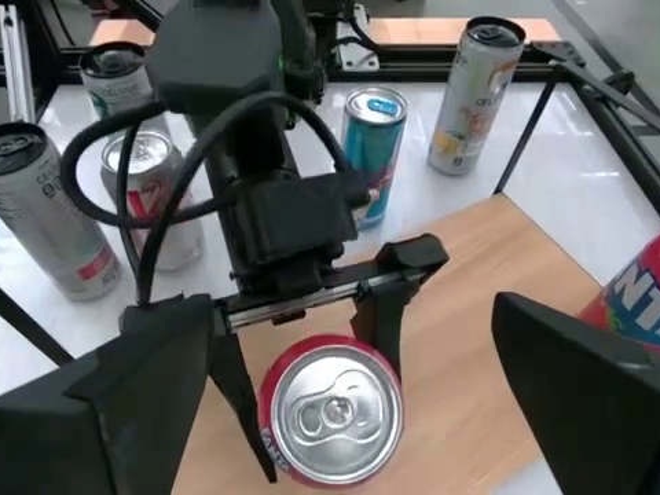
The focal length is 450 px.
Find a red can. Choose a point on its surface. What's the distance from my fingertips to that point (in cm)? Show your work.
Where the fingertips would meet: at (356, 324), depth ≈ 10.9 cm
Red can: at (330, 404), depth ≈ 18.8 cm
Ahead = object depth − fingertip depth = 18.8 − 10.9 = 7.9 cm
Right of the fingertips ≈ -0.3 cm
Down from the fingertips ≈ 4.8 cm
Distance = √(ahead² + right² + down²) = √(7.9² + (-0.3)² + 4.8²) = 9.2 cm
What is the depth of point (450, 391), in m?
0.31
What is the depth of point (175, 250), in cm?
39.1
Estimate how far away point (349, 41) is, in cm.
62.1
